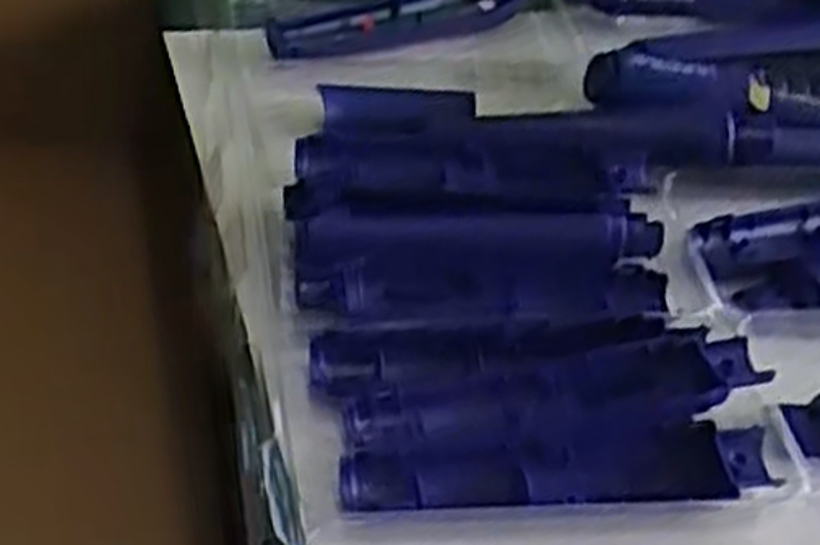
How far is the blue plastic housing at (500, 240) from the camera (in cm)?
56.6
